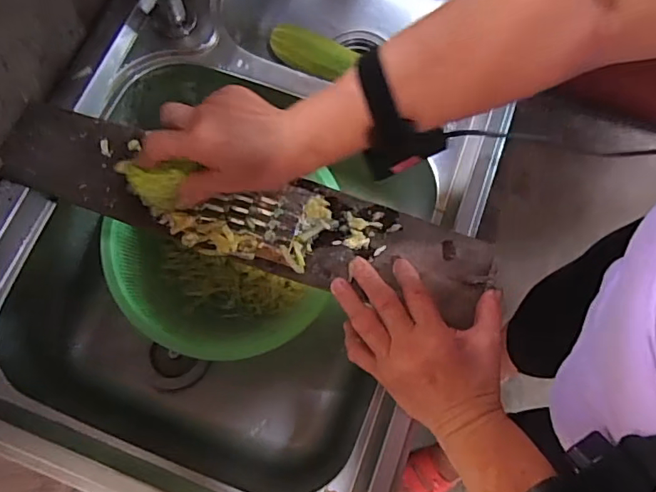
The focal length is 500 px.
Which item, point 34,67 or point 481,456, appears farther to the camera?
point 34,67

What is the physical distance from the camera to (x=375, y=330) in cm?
40.3

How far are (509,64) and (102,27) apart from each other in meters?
0.434

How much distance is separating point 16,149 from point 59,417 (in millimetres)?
257

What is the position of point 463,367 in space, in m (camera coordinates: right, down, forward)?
(0.103, 0.093, 0.386)

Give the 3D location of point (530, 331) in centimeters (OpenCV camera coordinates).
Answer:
(32.3, 13.7, 81.1)

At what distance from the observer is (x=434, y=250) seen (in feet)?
1.511

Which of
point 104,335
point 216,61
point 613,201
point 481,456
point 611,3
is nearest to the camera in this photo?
point 611,3

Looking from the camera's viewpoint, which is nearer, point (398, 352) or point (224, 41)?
point (398, 352)

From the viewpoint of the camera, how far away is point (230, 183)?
390 millimetres

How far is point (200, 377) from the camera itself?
610 mm

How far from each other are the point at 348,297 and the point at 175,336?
24.1 centimetres

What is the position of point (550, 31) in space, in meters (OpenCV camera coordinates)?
(0.135, -0.130, 0.308)

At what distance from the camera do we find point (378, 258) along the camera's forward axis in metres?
0.456

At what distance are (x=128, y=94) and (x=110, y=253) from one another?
7.28 inches

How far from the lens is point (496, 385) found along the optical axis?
395mm

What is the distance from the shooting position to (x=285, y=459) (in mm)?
557

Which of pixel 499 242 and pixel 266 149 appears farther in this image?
pixel 499 242

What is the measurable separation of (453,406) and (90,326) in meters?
0.446

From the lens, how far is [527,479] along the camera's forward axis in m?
0.343

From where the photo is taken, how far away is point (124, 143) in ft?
1.568

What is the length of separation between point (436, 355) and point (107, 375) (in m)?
0.410

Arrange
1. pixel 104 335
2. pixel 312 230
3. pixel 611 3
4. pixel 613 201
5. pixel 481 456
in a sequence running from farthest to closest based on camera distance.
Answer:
pixel 613 201 → pixel 104 335 → pixel 312 230 → pixel 481 456 → pixel 611 3
